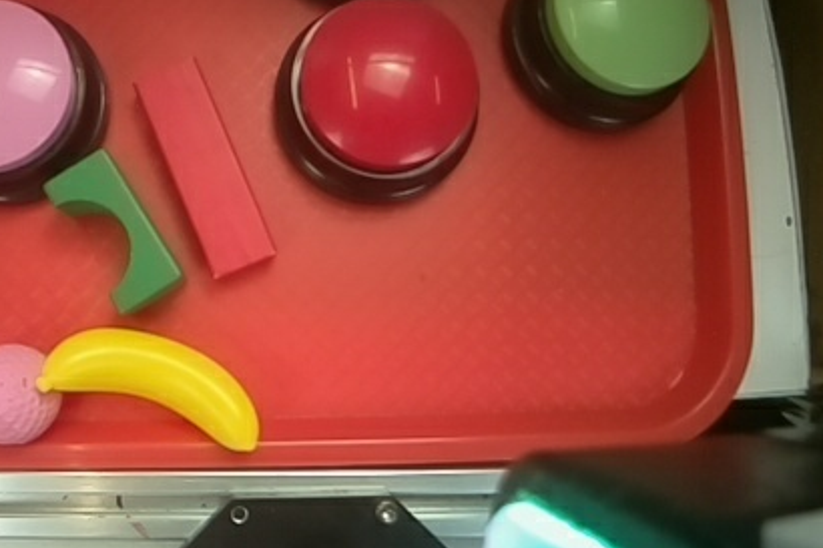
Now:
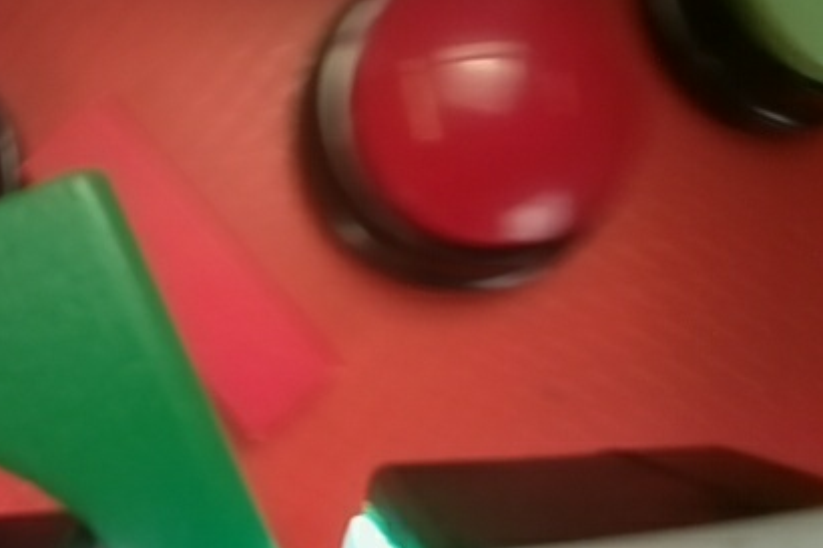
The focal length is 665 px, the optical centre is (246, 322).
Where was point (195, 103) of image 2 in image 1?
[215, 75]
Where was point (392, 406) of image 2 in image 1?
[318, 275]
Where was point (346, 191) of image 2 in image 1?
[298, 134]
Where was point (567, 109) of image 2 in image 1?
[431, 96]
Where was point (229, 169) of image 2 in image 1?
[232, 118]
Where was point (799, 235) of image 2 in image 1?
[607, 199]
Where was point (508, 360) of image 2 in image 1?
[396, 255]
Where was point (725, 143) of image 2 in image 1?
[559, 134]
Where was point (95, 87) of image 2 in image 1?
[154, 59]
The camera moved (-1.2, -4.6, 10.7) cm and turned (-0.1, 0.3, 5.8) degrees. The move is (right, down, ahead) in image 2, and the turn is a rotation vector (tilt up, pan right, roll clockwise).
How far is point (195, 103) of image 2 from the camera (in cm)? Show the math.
Same point in image 1: (215, 75)
Lens distortion: small
With the camera's turn undone = (215, 75) rotated by (0.1, -0.3, -5.8) degrees = (187, 78)
Shift in y = 78 - 103 = -25 px
Pixels from centre = 78 - 322 = -244 px
Depth = (focal length · move down - pixels from centre · move ahead) / shift = (665 · (-4.6) - (-244) · 10.7) / (-25) = (-3059 - (-2610.8)) / (-25) = -448.2 / (-25) = 17.9 cm
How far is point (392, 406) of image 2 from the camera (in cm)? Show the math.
Same point in image 1: (318, 275)
Lens distortion: small
With the camera's turn undone = (318, 275) rotated by (0.1, -0.3, -5.8) degrees = (309, 267)
Shift in y = 267 - 406 = -139 px
Pixels from centre = 267 - 322 = -55 px
Depth = (focal length · move down - pixels from centre · move ahead) / shift = (665 · (-4.6) - (-55) · 10.7) / (-139) = (-3059 - (-588.5)) / (-139) = -2470.5 / (-139) = 17.8 cm
